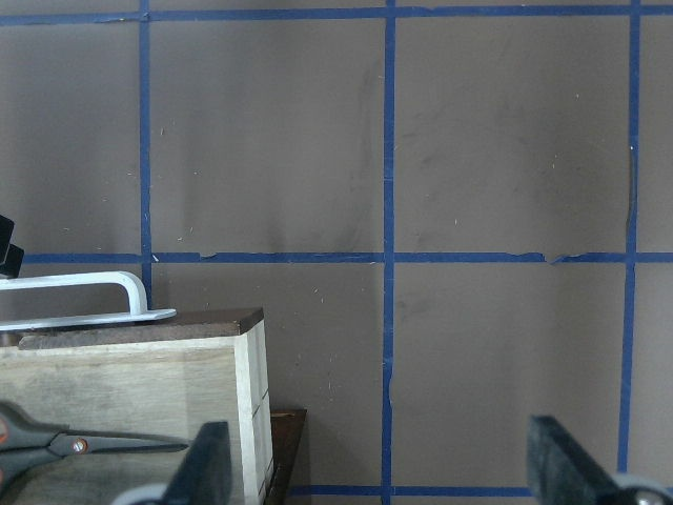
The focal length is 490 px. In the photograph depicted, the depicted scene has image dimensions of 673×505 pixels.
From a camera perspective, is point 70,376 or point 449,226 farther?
point 449,226

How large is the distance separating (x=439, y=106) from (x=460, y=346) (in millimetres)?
238

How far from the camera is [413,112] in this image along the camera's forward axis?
47.9 centimetres

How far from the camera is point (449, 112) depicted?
0.478 m

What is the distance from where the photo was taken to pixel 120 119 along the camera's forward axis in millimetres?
487

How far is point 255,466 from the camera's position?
1.034 ft

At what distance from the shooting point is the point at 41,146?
19.30 inches

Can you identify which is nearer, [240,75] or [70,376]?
[70,376]

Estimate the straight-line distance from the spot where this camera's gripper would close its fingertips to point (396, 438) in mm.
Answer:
364

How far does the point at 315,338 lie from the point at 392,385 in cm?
9.1

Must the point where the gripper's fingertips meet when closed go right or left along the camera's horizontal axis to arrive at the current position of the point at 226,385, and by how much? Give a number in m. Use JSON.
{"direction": "left", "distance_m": 0.093}

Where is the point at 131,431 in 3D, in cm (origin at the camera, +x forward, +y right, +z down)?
(36.4, -15.4, 13.3)

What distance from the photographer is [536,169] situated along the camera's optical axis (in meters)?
0.479

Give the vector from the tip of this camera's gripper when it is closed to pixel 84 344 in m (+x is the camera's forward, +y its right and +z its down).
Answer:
(0.191, -0.195, 0.007)

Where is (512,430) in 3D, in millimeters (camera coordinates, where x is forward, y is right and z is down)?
(493, 176, 179)

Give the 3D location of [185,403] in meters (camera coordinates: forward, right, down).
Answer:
(0.360, -0.112, 0.110)

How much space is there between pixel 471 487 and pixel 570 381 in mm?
147

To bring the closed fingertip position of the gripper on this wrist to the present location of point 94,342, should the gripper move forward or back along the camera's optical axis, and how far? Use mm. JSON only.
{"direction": "forward", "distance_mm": 189}

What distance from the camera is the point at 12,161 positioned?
0.492 m

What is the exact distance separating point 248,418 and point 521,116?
372 mm

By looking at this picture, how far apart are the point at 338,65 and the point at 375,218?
0.154 m

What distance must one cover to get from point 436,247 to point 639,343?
0.224 metres

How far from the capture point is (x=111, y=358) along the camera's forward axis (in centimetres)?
35.7

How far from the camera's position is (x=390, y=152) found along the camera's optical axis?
1.580 ft
